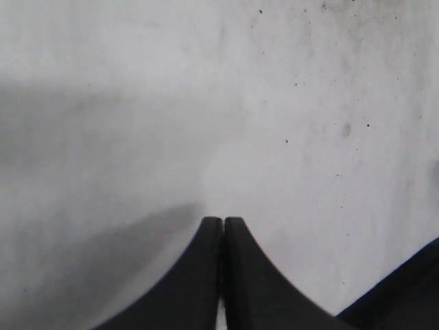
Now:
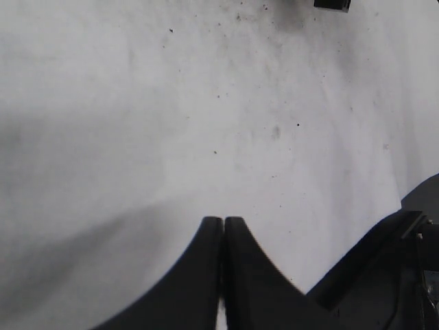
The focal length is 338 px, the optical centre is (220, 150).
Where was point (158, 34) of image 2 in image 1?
[248, 14]
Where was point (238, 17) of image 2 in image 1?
[323, 5]
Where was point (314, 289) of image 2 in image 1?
[363, 297]
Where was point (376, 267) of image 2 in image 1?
[427, 286]
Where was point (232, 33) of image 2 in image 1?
[316, 21]
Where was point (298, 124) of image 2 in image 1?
[368, 125]
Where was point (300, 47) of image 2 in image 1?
[379, 45]
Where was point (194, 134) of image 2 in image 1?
[269, 120]
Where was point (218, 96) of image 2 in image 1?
[295, 84]
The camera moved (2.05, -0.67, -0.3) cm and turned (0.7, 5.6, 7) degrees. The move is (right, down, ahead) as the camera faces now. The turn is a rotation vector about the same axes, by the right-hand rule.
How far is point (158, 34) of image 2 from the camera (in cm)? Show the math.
Match in image 1: (248, 14)
Lens distortion: small
Corrected for the turn = (248, 14) rotated by (-0.7, -5.6, -7) degrees = (199, 19)
Disparity in x = 199 - 158 = 41 px
Pixels from centre = 199 - 220 = -21 px
Depth = (focal length * move right - pixels from centre * move ahead) / disparity = (338 * 2.05 - (-21) * (-0.3)) / 41 = (692.9 - 6.3) / 41 = 686.6 / 41 = 16.7 cm
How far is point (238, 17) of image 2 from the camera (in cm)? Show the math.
Match in image 1: (323, 5)
Lens distortion: small
Corrected for the turn = (323, 5) rotated by (-0.7, -5.6, -7) degrees = (270, 4)
Disparity in x = 270 - 238 = 32 px
Pixels from centre = 270 - 220 = 50 px
Depth = (focal length * move right - pixels from centre * move ahead) / disparity = (338 * 2.05 - 50 * (-0.3)) / 32 = (692.9 - (-15)) / 32 = 707.9 / 32 = 22.1 cm
